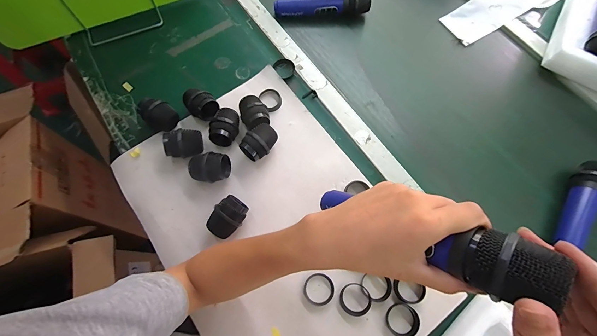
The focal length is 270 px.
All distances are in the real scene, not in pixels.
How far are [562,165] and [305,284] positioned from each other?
532mm

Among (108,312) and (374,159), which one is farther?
(374,159)

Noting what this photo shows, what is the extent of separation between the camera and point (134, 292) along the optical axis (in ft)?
0.942

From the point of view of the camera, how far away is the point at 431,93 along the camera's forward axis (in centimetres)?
55.8

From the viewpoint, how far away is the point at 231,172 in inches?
18.61

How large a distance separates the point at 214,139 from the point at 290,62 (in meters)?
0.218

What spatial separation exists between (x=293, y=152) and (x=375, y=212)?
278 mm

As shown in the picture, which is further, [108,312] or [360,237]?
[108,312]

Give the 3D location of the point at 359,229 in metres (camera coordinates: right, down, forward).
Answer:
(0.048, 0.049, 0.218)

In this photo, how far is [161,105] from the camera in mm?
466

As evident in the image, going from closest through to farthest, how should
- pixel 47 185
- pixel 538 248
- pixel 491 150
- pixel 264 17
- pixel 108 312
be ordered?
pixel 538 248 < pixel 108 312 < pixel 491 150 < pixel 264 17 < pixel 47 185

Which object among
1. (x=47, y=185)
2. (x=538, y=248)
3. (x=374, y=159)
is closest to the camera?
(x=538, y=248)

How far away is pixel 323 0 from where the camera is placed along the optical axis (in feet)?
1.854

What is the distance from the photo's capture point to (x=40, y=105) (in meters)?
1.382

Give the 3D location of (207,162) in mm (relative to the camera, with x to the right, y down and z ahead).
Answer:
(-143, -9, 432)

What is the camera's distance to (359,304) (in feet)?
1.332

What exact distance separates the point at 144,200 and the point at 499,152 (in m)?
0.651

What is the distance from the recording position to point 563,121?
547mm

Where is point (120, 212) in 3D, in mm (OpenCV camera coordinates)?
(-627, 156, 970)

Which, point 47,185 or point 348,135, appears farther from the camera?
point 47,185

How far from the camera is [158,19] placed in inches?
22.77

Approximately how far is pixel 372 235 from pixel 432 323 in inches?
11.02

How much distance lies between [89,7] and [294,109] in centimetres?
45.7
